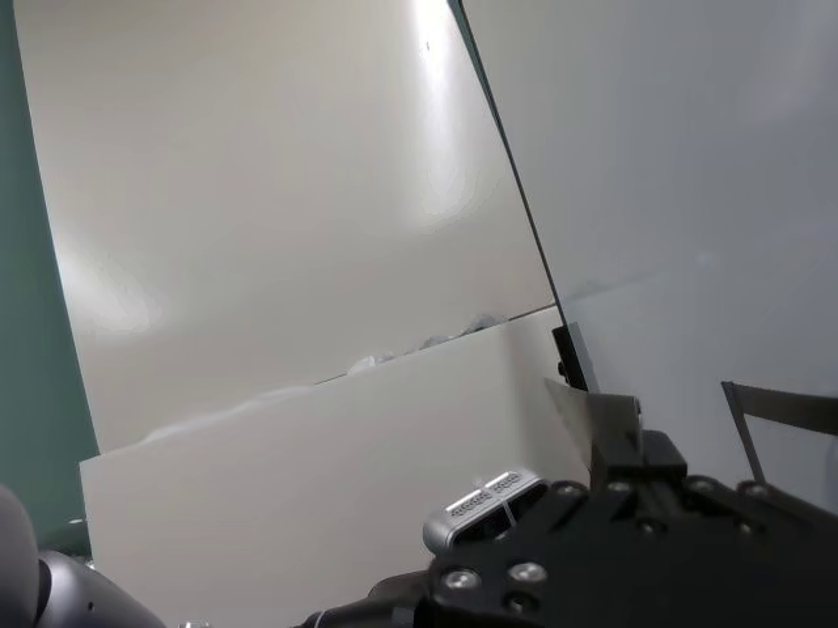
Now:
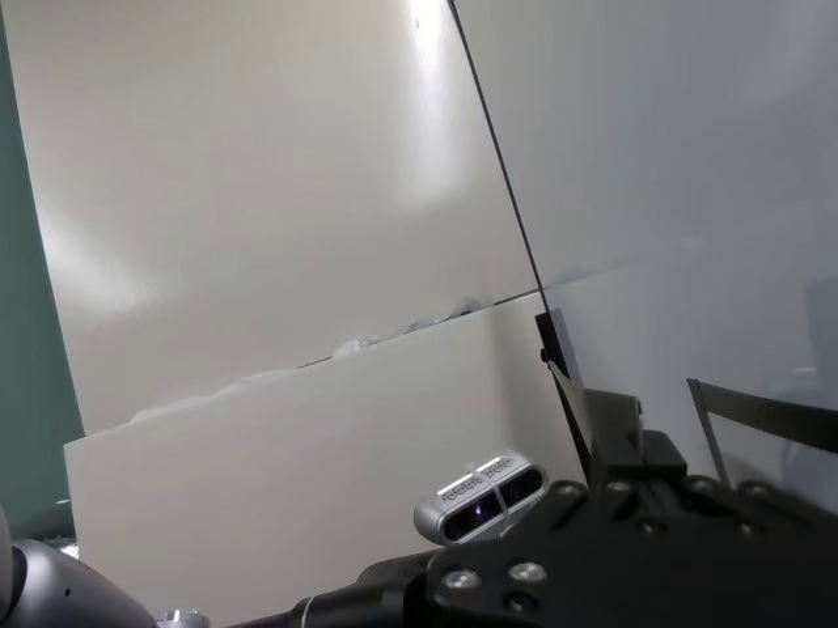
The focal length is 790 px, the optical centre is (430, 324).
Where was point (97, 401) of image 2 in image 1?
[111, 419]
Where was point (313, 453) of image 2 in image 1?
[328, 469]
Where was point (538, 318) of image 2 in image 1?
[555, 332]
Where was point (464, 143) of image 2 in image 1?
[474, 162]
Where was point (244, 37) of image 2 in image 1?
[257, 60]
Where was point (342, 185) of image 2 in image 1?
[354, 204]
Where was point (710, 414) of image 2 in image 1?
[746, 416]
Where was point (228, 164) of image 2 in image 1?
[241, 184]
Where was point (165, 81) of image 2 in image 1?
[179, 104]
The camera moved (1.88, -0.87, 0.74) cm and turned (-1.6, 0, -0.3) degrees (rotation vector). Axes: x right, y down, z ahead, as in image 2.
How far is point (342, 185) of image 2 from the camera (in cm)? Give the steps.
Same point in image 1: (354, 204)
Lens distortion: small
Corrected for the turn = (354, 204) rotated by (1.6, 0, 0.3) degrees = (354, 181)
Shift in x = 354 − 342 = 12 px
Pixels from centre = 354 − 430 = -76 px
Depth = (focal length × move right − pixels from centre × move ahead) / shift = (790 × 1.88 − (-76) × 0.74) / 12 = (1485.2 − (-56.24)) / 12 = 1541.44 / 12 = 128.5 cm
